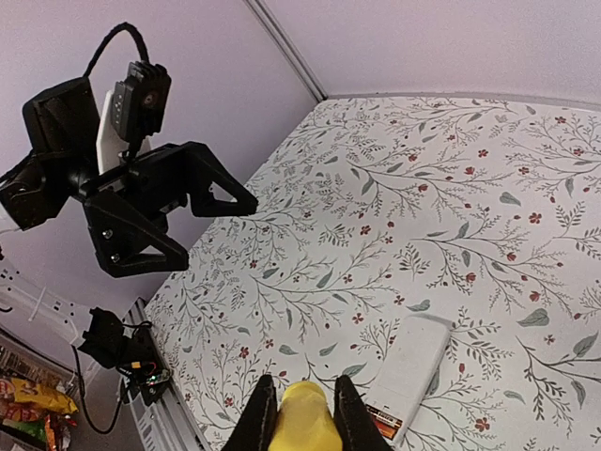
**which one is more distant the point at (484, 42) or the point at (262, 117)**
the point at (262, 117)

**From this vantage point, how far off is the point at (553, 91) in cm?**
38.3 centimeters

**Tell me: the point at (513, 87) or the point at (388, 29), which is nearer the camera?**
the point at (513, 87)

